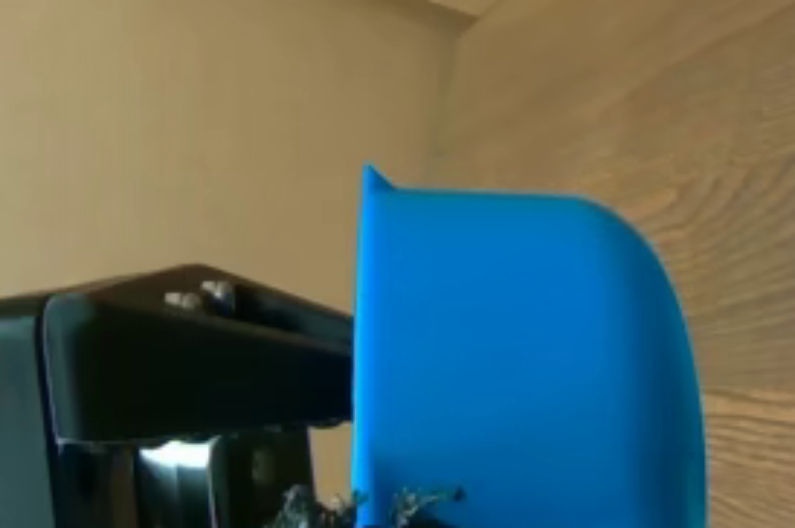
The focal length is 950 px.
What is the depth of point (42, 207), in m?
0.866
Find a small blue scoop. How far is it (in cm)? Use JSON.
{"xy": [523, 366], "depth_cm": 10.6}
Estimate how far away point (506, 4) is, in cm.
92.0
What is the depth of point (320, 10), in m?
0.997
